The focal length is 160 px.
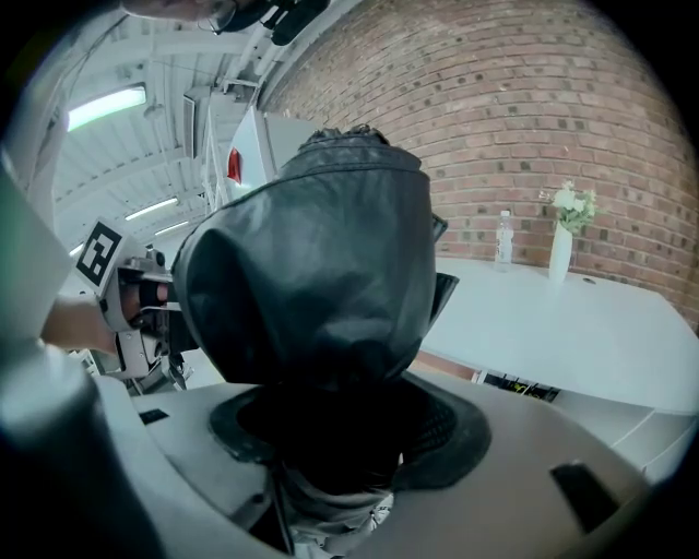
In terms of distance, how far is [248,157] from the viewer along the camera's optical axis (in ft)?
1.614

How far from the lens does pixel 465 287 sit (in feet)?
1.574

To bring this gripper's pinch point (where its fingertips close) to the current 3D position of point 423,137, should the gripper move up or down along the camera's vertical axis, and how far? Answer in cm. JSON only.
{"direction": "up", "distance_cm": 72.3}

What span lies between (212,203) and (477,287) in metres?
2.172

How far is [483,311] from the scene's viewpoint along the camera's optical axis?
0.361 meters

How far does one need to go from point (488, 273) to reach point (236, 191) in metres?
1.200

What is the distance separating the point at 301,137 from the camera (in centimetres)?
54.5

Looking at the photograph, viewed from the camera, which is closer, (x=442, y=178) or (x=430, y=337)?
(x=430, y=337)

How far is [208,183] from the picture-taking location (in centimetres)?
122.7

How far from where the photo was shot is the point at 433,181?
64.4 centimetres

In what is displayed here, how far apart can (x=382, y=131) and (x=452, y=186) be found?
1.512 feet

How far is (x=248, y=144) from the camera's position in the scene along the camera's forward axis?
1.510ft

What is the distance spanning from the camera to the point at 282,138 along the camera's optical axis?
0.487m

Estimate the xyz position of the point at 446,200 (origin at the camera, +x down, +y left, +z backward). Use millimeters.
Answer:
(-380, -439, -644)

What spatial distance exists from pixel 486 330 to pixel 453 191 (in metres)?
0.613

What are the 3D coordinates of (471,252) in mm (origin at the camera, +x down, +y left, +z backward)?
(-145, -565, -662)

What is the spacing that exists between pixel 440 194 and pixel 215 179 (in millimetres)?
2010

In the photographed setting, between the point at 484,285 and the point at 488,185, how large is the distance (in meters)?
0.425

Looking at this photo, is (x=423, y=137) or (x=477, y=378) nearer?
(x=477, y=378)

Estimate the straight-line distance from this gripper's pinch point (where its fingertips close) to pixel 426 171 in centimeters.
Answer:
86.6

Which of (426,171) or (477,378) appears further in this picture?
(426,171)

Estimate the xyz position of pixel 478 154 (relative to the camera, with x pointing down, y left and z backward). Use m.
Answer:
(-0.524, -0.523, -0.464)

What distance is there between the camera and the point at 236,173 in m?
0.574

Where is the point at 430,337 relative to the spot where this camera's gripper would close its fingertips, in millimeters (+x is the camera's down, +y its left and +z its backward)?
(67, -187, -229)
